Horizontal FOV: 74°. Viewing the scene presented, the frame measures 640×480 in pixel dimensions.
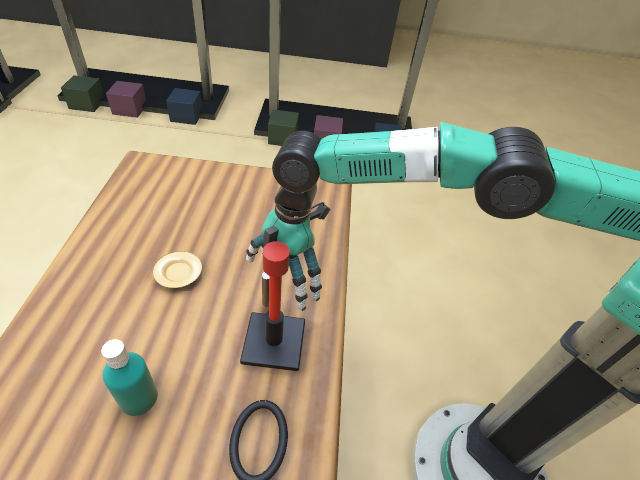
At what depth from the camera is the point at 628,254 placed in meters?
2.430

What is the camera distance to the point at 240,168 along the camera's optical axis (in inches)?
50.80

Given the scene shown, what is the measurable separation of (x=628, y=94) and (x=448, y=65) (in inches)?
65.26

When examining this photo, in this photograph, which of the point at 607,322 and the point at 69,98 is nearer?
the point at 607,322

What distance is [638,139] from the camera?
3.349 meters

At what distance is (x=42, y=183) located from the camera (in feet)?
7.857

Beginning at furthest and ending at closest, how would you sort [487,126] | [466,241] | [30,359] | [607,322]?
[487,126] > [466,241] > [607,322] > [30,359]

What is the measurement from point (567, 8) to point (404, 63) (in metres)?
1.860

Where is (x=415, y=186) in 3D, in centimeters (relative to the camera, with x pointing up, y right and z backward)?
(33.8, 60.3, -268.3)

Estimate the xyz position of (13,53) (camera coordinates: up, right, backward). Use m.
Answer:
(1.486, -2.443, -3.388)

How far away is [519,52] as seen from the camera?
14.296 feet

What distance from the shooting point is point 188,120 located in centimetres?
290.6

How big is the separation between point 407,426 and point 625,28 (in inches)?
189.96

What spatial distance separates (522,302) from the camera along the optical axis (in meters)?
2.121

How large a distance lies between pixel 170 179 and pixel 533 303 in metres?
1.813

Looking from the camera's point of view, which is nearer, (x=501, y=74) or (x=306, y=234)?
(x=306, y=234)

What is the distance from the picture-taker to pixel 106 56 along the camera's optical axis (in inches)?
137.56

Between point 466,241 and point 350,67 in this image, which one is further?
point 350,67

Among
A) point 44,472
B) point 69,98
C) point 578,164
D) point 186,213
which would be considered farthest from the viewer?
point 69,98

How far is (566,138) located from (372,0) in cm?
187.9

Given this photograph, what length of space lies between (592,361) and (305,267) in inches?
29.03

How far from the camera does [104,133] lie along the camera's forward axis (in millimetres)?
2769

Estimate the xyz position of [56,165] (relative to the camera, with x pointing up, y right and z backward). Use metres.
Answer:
(0.440, -1.556, -2.511)
